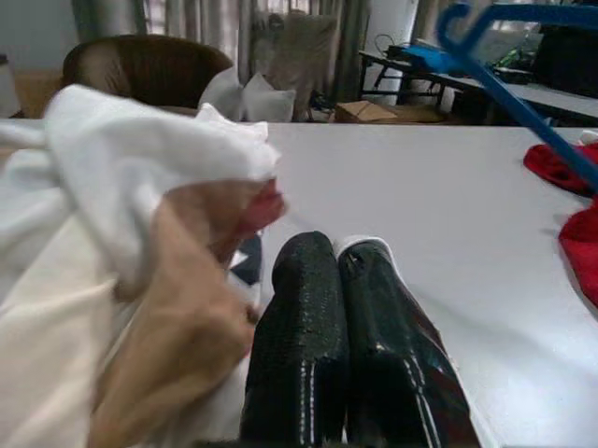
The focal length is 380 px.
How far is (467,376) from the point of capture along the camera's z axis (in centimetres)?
20.9

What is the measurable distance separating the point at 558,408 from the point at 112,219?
23.3 centimetres

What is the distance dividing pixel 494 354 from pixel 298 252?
195 mm

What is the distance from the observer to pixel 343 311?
0.069m

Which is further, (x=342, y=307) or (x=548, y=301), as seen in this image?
(x=548, y=301)

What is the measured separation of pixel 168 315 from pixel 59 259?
4.4 centimetres

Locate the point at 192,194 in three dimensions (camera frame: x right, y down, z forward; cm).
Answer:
(-5.2, -1.5, 18.0)

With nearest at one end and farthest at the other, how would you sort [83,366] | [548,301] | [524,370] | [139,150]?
[83,366]
[139,150]
[524,370]
[548,301]

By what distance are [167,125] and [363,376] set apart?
15.4 cm

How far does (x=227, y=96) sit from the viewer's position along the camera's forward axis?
121.6cm

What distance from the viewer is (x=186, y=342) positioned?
0.135 meters

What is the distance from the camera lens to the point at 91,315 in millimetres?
135

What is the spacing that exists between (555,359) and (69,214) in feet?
0.874

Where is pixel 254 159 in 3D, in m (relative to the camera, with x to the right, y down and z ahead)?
(-0.024, -0.033, 0.189)

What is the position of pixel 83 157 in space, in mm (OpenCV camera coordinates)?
(-91, -29, 157)

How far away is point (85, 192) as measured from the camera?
0.151m

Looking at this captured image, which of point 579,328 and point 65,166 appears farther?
point 579,328

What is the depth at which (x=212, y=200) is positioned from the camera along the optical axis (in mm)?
186

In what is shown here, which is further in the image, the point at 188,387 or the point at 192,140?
the point at 192,140

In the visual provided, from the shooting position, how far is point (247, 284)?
25.2cm

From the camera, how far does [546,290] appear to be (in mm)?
283

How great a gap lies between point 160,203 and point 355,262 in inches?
4.51

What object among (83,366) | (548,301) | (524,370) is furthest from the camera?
(548,301)
